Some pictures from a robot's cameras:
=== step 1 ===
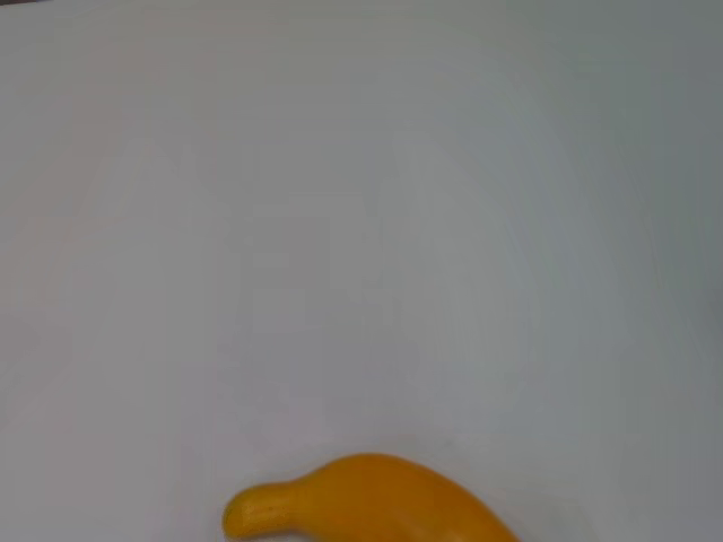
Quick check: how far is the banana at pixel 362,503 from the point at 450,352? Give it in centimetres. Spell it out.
nine centimetres
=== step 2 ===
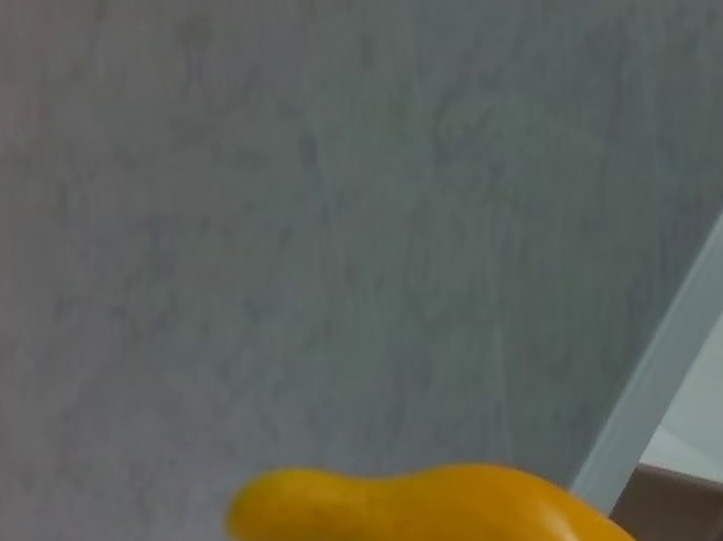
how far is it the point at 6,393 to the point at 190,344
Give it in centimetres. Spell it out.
ten centimetres
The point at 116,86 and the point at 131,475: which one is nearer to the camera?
the point at 116,86
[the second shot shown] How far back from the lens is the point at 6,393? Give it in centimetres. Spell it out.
fifty-nine centimetres
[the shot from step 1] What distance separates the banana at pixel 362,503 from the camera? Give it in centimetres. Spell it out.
twenty-three centimetres
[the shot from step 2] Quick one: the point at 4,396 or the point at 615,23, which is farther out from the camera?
the point at 615,23
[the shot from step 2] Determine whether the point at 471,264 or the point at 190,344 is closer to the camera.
the point at 190,344
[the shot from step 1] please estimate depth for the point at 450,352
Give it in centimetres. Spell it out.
thirty centimetres
